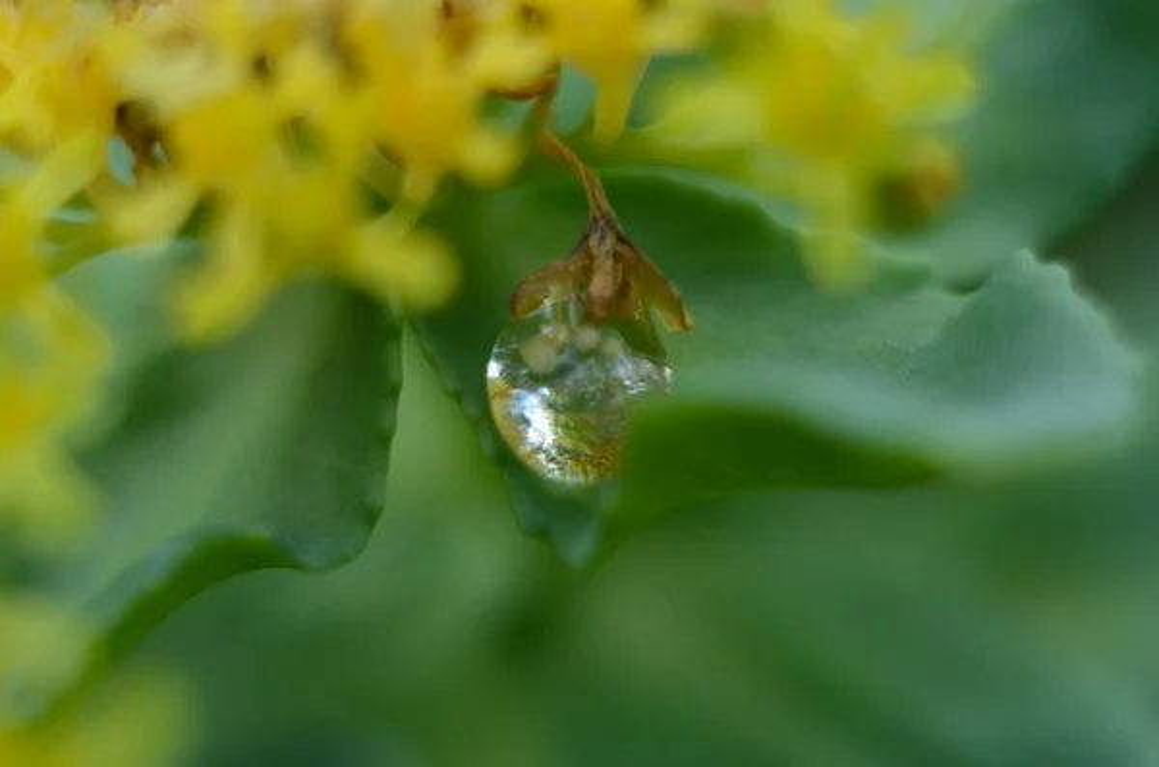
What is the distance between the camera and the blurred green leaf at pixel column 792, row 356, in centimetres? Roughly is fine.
6 cm.
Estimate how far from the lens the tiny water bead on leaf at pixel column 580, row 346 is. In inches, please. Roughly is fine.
2 in.
